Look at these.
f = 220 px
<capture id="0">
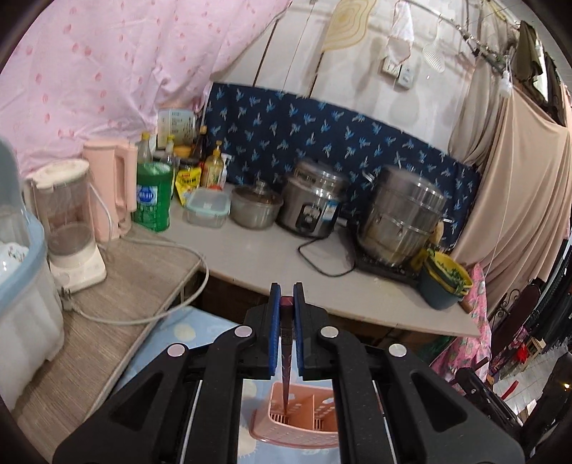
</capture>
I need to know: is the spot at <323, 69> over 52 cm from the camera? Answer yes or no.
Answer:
Yes.
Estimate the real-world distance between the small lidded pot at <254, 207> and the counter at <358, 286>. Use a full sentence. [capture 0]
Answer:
The small lidded pot at <254, 207> and the counter at <358, 286> are 42.1 cm apart.
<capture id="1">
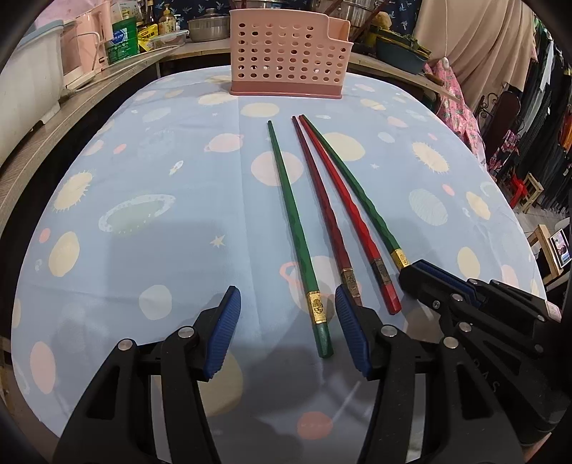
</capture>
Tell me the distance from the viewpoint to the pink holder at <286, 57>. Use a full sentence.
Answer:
Looking through the camera, the pink holder at <286, 57> is about 24.5 cm away.
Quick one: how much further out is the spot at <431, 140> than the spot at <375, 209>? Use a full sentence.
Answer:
The depth of the spot at <431, 140> minus the depth of the spot at <375, 209> comes out to 9.9 cm.
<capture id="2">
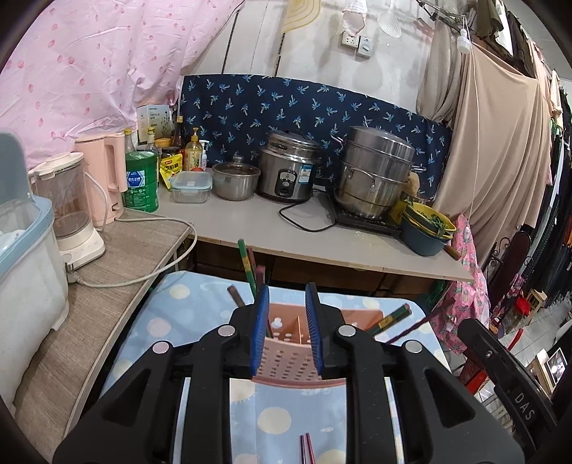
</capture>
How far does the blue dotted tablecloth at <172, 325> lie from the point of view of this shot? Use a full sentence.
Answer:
In this image, the depth of the blue dotted tablecloth at <172, 325> is roughly 35.0 cm.
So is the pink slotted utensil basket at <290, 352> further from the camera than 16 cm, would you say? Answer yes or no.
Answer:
Yes.
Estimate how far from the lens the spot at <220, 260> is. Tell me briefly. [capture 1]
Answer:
The spot at <220, 260> is at a depth of 13.7 cm.
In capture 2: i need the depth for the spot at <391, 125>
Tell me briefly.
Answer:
The depth of the spot at <391, 125> is 92.0 cm.
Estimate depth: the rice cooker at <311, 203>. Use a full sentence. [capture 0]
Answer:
The range from the camera to the rice cooker at <311, 203> is 74.4 cm.
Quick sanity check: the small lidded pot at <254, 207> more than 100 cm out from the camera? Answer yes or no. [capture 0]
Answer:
No.
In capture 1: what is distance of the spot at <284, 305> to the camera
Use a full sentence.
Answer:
The range from the camera to the spot at <284, 305> is 12.5 cm.
